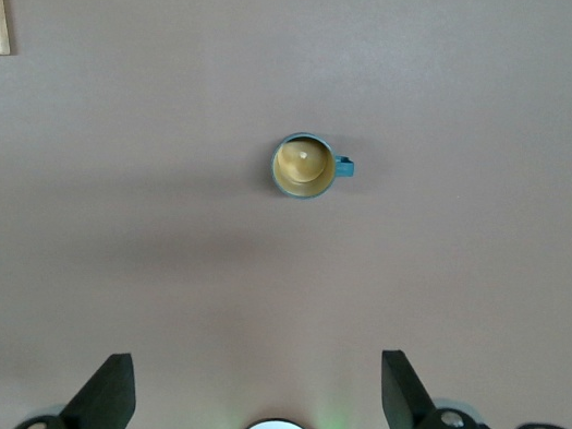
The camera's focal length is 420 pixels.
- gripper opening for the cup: 9.5 cm
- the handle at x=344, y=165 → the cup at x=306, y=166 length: 6.3 cm
